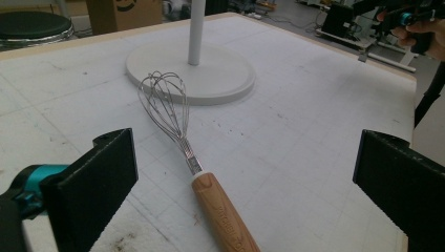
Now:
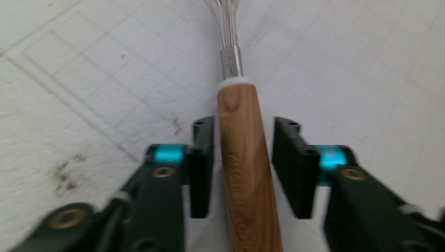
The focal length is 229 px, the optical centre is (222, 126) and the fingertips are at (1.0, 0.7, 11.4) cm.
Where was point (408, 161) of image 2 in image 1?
out of view
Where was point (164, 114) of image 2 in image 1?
[188, 211]
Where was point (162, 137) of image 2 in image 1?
[186, 226]
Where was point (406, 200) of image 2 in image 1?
out of view
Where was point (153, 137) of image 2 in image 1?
[180, 225]
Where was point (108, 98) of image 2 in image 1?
[154, 198]
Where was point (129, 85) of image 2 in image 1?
[168, 190]
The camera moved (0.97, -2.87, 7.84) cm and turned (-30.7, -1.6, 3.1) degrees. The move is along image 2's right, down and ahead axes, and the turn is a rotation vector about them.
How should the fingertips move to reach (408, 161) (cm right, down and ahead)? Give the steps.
Match in image 1: out of view, so can't triangulate
Depth ≈ 12.9 cm
Right of the camera = (x − centre x) × depth / focal length = (408 − 222) × 12.9 / 229 = 10.5 cm
Down from the camera = (y − centre y) × depth / focal length = (161 − 126) × 12.9 / 229 = 2.0 cm
From the fingertips = (right, down, depth) − fingertips = (10.5, 2.0, 12.9) − (1.0, 0.7, 11.4) = (9.5, 1.3, 1.5) cm
Between the fingers? no
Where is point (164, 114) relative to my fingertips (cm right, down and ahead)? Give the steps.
Match in image 1: (188, 211)
Lens distortion: small
Without the rotation = (188, 211) rotated by (30.7, 1.6, -3.1) degrees = (197, 86)
Disparity in x = 197 − 164 = 33 px
Pixels from centre = 197 − 222 = -25 px
Depth = (focal length × move right − pixels from centre × move ahead) / disparity = (229 × 0.97 − (-25) × 7.84) / 33 = (222.13 − (-196)) / 33 = 418.13 / 33 = 12.7 cm
Right of the camera = (x − centre x) × depth / focal length = (164 − 222) × 12.7 / 229 = -3.2 cm
Down from the camera = (y − centre y) × depth / focal length = (114 − 126) × 12.7 / 229 = -0.7 cm
From the fingertips = (right, down, depth) − fingertips = (-3.2, -0.7, 12.7) − (1.0, 0.7, 11.4) = (-4.2, -1.4, 1.3) cm
Between the fingers? no
